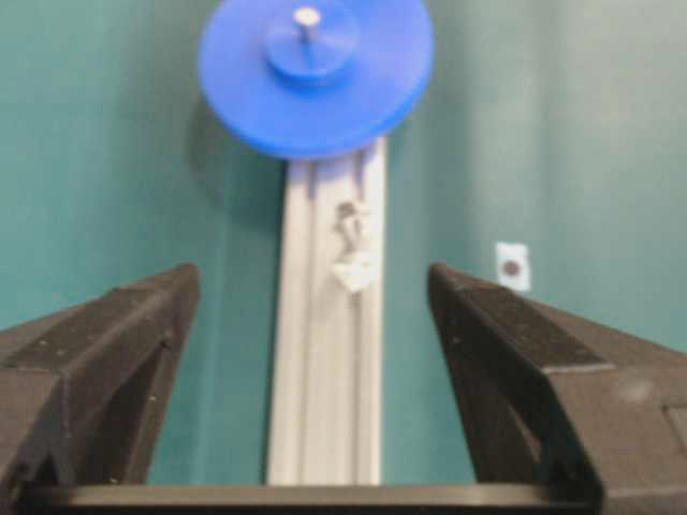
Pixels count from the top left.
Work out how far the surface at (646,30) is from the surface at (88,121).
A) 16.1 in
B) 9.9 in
A
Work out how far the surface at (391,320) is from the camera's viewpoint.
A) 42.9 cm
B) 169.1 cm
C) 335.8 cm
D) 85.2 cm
A
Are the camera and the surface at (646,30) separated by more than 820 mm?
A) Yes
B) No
B
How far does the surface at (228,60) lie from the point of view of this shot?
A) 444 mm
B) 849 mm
A
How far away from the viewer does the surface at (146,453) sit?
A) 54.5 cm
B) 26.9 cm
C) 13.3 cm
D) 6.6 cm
C
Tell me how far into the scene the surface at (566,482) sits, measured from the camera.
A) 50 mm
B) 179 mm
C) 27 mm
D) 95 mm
D
